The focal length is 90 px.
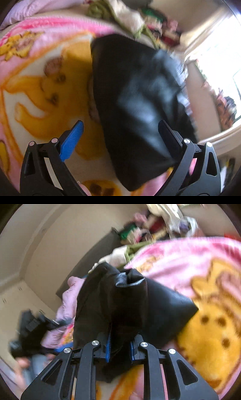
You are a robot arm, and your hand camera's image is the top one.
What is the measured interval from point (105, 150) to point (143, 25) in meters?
1.000

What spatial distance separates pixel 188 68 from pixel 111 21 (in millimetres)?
1584

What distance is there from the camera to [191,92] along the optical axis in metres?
1.234

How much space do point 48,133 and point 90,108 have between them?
0.099 meters

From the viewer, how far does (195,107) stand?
3.641 ft

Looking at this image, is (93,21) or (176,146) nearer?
(176,146)

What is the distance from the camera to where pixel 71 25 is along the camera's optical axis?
28.5 centimetres

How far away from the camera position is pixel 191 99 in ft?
4.008

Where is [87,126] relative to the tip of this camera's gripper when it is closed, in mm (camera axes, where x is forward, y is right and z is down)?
(30, -61, 21)

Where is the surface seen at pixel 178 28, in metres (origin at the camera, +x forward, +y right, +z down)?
(1.100, 1.051, -1.221)

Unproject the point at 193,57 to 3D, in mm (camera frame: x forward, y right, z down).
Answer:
(1235, 1380, -724)

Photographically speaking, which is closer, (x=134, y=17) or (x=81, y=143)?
(x=81, y=143)

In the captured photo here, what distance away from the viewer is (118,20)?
0.520m

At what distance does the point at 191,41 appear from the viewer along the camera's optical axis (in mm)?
1116

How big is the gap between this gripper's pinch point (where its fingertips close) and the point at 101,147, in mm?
73

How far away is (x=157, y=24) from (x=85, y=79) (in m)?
1.510

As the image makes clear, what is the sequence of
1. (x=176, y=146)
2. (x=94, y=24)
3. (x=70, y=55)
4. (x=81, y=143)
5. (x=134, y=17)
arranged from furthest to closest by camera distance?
1. (x=134, y=17)
2. (x=94, y=24)
3. (x=70, y=55)
4. (x=81, y=143)
5. (x=176, y=146)

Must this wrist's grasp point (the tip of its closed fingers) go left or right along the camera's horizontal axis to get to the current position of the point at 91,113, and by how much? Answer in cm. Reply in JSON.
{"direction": "left", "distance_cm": 5.7}

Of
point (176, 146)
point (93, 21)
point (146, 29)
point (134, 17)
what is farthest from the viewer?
point (146, 29)

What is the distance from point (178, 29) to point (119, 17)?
4.497 feet

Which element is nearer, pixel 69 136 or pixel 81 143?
pixel 69 136

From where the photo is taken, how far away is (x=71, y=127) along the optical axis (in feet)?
0.467

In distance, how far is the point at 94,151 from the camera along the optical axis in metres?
0.142

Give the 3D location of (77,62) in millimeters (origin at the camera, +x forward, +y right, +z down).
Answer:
(214, -114, -88)

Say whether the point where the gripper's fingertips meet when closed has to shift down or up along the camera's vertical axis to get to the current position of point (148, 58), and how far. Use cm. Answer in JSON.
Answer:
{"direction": "up", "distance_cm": 9.6}

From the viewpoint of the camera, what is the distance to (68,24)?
0.905ft

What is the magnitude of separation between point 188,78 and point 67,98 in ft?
5.925
